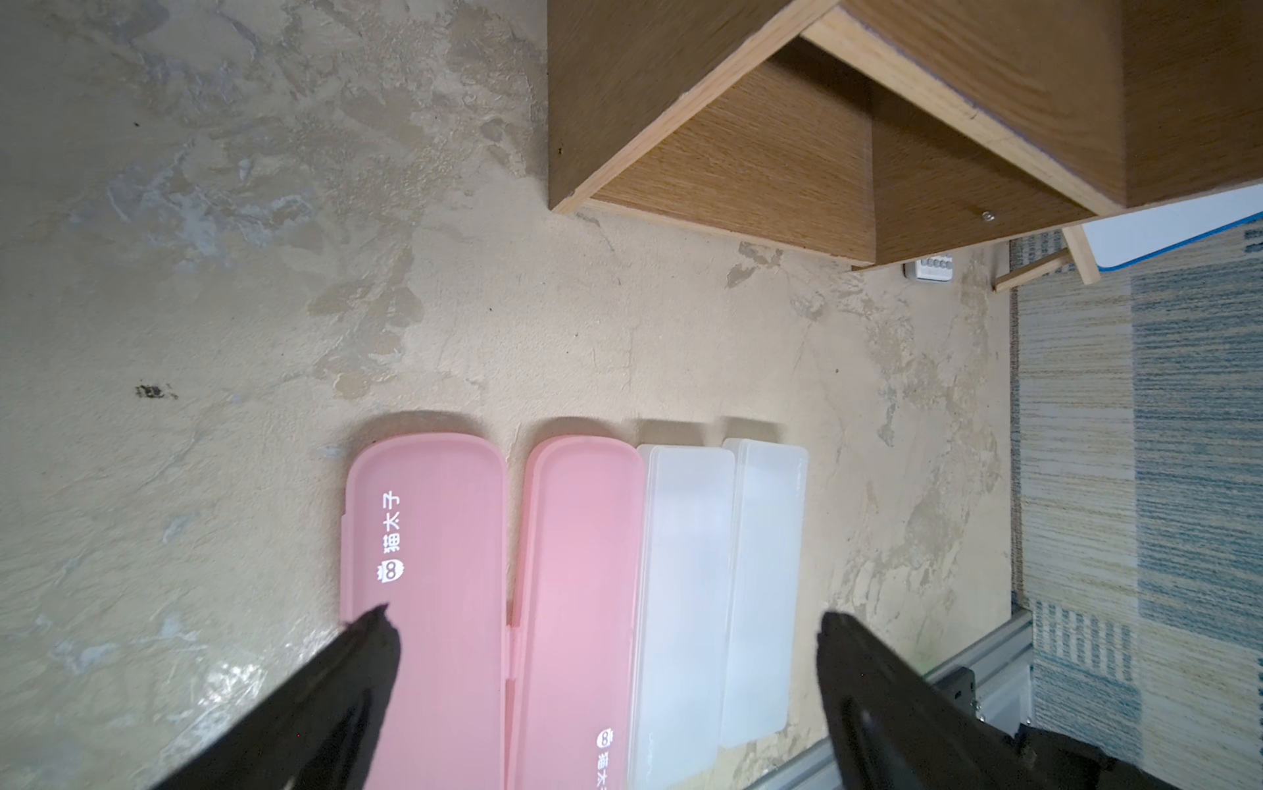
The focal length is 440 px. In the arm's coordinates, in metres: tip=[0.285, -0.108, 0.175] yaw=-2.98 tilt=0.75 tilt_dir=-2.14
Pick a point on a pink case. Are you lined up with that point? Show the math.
Pink case: pixel (423, 522)
Where the gripper would land, going straight down: (460, 512)
Gap right in the image ≈ -0.018 m
Gap up in the image ≈ -0.003 m
Image right, in the arm's axes = (cos(yaw), sin(yaw)) = (cos(-2.98), sin(-2.98)) = (-0.987, -0.161)
Image up, in the arm's axes = (-sin(yaw), cos(yaw)) = (0.161, -0.987)
Move = gap right × image right + gap up × image up = -0.018 × (-0.987, -0.161) + (-0.003) × (0.161, -0.987) = (0.017, 0.006) m
Target = tip + move = (0.285, -0.108) + (0.017, 0.006) = (0.302, -0.102) m
Length of the move = √(0.017² + 0.006²) = 0.018 m
Lined up (within 0.02 m)? 0.018 < 0.02, so yes
